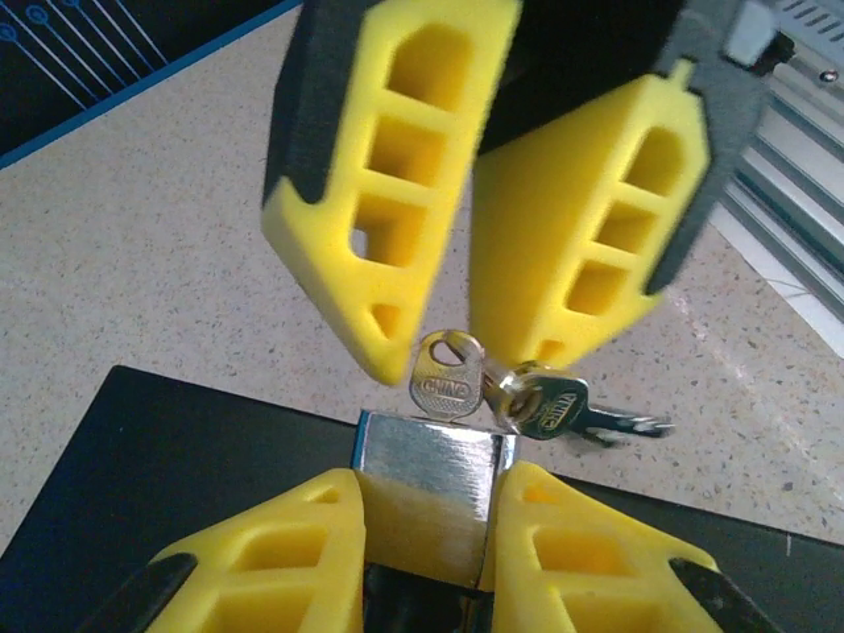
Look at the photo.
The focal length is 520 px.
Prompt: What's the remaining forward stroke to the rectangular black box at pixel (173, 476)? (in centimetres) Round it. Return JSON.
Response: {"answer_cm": 3}

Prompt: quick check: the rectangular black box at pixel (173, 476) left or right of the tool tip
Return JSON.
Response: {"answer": "left"}

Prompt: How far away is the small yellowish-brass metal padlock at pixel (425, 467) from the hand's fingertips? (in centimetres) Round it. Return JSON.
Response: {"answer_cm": 1}

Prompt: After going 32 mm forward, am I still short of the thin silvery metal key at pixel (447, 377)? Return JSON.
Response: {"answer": false}

